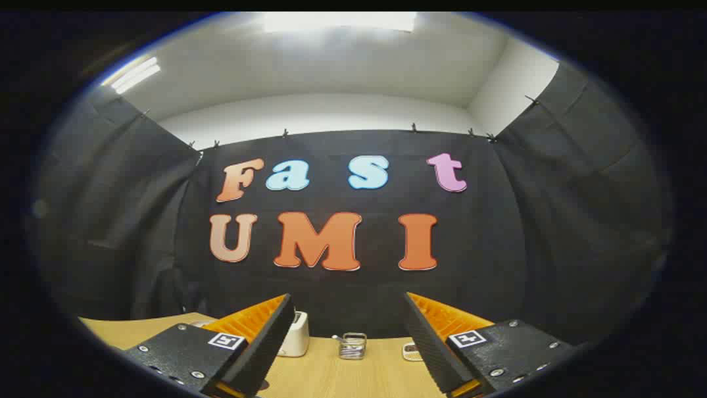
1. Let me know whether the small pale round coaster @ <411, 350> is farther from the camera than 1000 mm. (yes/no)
No
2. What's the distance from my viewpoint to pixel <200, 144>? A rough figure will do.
1359 mm
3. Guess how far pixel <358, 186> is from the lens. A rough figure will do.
977 mm
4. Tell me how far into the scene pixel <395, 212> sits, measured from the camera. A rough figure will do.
923 mm
